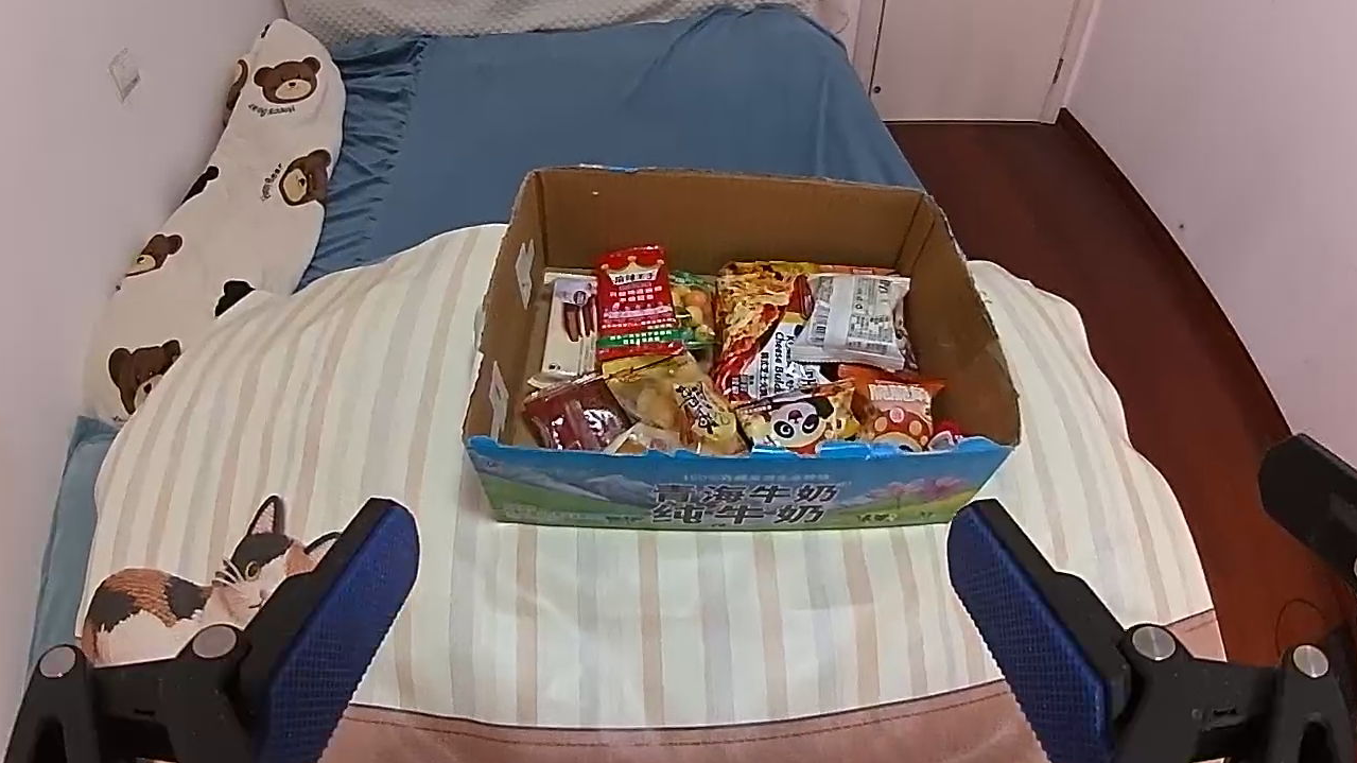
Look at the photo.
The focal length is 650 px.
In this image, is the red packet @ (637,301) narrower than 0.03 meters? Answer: nope
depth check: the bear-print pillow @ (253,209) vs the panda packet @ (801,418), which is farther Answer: the bear-print pillow
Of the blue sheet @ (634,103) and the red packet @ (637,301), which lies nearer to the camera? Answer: the red packet
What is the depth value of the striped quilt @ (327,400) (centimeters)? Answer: about 46.4 centimeters
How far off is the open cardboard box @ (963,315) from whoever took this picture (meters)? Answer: about 0.458 meters
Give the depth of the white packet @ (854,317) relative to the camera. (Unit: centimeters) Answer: about 47.3 centimeters
